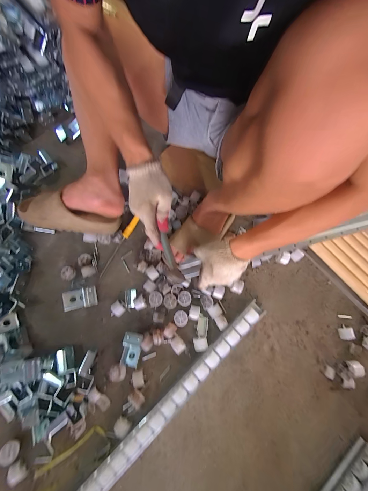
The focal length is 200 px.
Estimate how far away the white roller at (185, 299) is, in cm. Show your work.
Endpoints: (184, 290), (184, 307)
True span ≈ 4.7 cm
Span in pixels = 307 - 290 = 17 px
Distance from the camera = focal length × true span / span in pixels = 200 × 4.7 / 17 = 55.3 cm
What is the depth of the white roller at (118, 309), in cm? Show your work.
Endpoints: (111, 315), (123, 304)
True span ≈ 4.3 cm
Span in pixels = √((123 - 111)² + (315 - 304)²) = 16 px
Distance from the camera = focal length × true span / span in pixels = 200 × 4.3 / 16 = 53.8 cm
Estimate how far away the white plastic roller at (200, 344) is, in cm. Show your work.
Endpoints: (193, 344), (208, 344)
True span ≈ 3.7 cm
Span in pixels = 208 - 193 = 15 px
Distance from the camera = focal length × true span / span in pixels = 200 × 3.7 / 15 = 49.3 cm
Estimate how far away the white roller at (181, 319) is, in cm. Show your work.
Endpoints: (180, 310), (180, 328)
True span ≈ 4.7 cm
Span in pixels = 328 - 310 = 18 px
Distance from the camera = focal length × true span / span in pixels = 200 × 4.7 / 18 = 52.2 cm
